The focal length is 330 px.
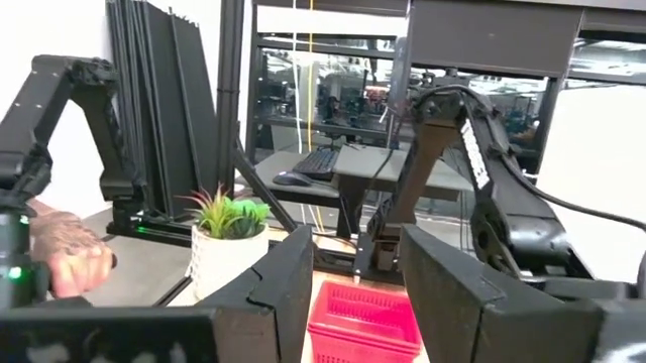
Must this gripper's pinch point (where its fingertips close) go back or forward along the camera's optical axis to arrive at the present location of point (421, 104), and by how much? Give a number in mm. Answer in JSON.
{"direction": "forward", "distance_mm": 387}

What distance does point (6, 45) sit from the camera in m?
1.594

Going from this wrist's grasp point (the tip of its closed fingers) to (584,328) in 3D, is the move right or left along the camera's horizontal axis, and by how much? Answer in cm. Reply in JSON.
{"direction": "right", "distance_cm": 2.0}

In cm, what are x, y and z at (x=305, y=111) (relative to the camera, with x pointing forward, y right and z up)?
(364.4, -26.1, 78.8)

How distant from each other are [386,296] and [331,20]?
3.421 meters

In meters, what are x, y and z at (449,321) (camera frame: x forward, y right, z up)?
(0.072, 0.027, -0.031)

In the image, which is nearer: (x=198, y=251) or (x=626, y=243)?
(x=626, y=243)

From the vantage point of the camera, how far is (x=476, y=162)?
390 millimetres

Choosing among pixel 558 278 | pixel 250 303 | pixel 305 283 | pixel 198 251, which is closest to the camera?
pixel 250 303

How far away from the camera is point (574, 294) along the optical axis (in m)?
0.268

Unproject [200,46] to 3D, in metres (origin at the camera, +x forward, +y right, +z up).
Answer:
(2.832, -1.118, 1.179)

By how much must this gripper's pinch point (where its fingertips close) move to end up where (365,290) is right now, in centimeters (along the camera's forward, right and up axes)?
(42.3, 5.0, -15.8)

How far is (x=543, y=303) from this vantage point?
2.37 inches

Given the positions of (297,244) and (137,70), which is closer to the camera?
(297,244)

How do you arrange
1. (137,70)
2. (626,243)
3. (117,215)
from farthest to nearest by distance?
(137,70)
(117,215)
(626,243)

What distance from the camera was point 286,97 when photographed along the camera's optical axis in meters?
3.643

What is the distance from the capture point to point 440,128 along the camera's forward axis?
0.492 meters

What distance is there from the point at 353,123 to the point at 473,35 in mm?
1450

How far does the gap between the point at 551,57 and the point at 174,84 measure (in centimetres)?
350.2

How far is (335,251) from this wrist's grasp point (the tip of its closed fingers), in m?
0.695

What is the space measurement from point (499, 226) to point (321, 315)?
29.1cm

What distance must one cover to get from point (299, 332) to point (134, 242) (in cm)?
80.1

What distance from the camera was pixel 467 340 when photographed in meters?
0.065

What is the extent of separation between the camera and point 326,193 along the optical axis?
114.3 cm

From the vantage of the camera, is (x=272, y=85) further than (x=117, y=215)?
Yes

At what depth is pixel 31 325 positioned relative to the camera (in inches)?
1.36

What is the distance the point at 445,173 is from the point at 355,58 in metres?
2.517
